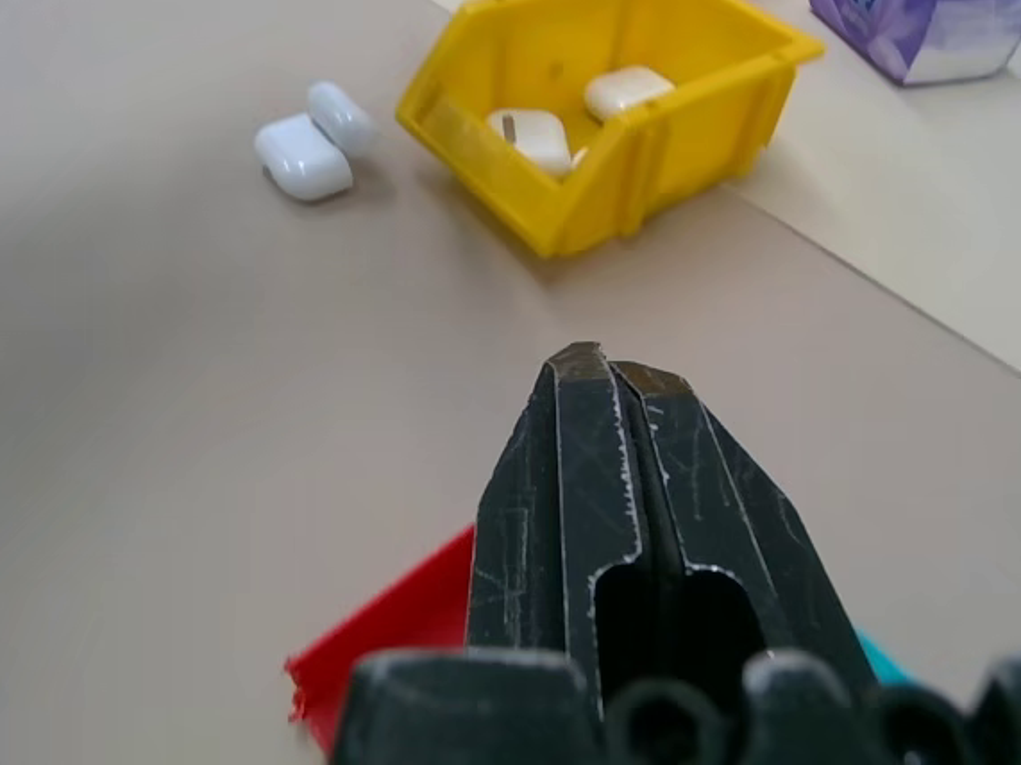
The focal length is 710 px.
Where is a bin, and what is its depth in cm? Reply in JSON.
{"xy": [662, 131], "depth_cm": 29.2}
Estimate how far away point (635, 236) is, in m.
0.34
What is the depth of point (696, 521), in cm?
6.2
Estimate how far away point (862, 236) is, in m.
0.36
